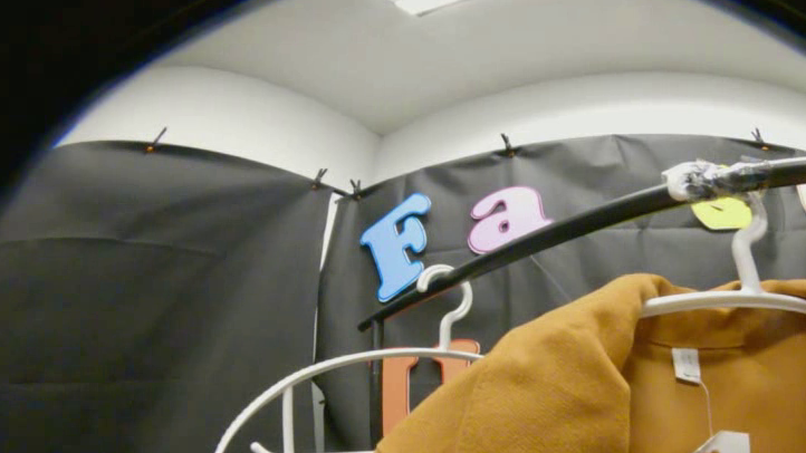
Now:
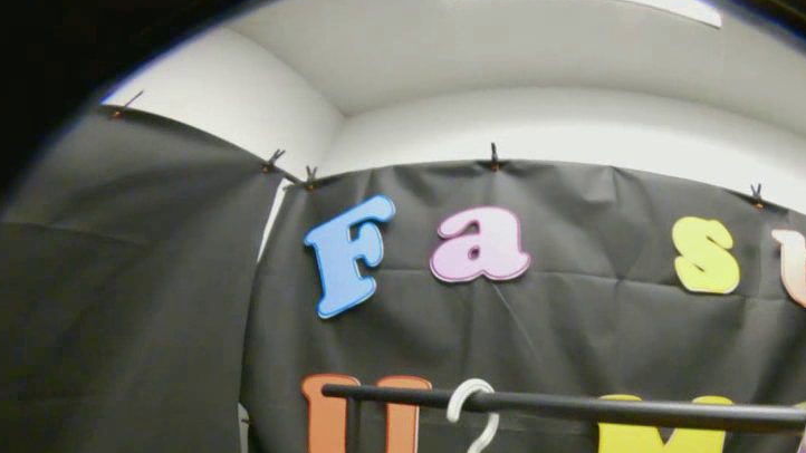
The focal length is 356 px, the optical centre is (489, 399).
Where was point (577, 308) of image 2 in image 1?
[605, 259]
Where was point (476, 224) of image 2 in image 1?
[502, 203]
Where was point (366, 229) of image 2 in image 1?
[409, 222]
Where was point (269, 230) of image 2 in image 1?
[328, 237]
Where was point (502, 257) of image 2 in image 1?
[529, 226]
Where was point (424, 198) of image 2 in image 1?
[455, 189]
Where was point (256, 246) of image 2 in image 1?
[318, 251]
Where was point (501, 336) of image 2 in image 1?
[538, 293]
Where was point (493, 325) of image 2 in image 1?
[530, 284]
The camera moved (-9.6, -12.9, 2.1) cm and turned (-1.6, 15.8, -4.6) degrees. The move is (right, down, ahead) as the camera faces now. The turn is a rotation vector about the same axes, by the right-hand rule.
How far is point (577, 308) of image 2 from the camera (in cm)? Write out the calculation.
Same point in image 1: (605, 259)
Lens distortion: too large to triangulate
Depth by eye: about 66.9 cm
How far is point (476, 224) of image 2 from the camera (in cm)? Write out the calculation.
Same point in image 1: (502, 203)
Lens distortion: too large to triangulate
Depth by eye: about 70.7 cm
